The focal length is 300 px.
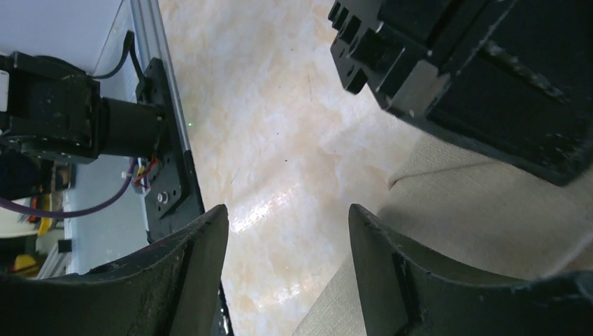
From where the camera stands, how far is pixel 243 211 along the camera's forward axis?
0.26 metres

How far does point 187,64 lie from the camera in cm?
34.1

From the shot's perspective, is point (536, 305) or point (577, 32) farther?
point (577, 32)

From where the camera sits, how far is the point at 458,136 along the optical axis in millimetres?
82

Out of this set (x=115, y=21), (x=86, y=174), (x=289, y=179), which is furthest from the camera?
(x=86, y=174)

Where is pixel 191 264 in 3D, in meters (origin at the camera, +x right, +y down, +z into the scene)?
(-0.033, 0.029, 0.093)

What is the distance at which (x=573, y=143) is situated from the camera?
0.10 metres

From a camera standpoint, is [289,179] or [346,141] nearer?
[346,141]

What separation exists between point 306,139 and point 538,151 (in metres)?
0.14

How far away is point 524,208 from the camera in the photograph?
0.407 feet

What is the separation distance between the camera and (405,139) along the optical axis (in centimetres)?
16.1

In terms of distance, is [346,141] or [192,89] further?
[192,89]

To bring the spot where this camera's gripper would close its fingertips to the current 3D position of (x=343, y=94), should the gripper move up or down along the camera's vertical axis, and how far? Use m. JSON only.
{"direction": "up", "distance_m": 0.068}

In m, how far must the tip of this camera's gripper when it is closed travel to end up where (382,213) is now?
0.06

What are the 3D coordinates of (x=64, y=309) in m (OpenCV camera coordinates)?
(-0.036, 0.022, 0.046)

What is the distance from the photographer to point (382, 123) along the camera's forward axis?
0.562ft

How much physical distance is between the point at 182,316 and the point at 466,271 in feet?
0.26

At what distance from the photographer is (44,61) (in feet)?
0.84

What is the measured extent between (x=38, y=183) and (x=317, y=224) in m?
2.95

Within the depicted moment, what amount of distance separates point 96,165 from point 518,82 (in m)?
0.64

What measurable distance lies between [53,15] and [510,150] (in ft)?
2.21

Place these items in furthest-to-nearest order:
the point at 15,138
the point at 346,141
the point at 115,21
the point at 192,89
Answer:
the point at 115,21 → the point at 192,89 → the point at 15,138 → the point at 346,141

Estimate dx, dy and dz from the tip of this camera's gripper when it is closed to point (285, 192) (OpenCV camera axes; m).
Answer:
(-0.004, -0.004, 0.073)

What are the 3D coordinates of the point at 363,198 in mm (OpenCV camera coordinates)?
(39, 17, 177)

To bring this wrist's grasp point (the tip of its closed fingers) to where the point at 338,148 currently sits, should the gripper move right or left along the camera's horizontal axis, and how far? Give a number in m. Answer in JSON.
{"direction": "right", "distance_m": 0.030}

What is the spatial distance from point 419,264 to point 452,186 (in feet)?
0.26

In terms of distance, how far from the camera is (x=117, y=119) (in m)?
0.31
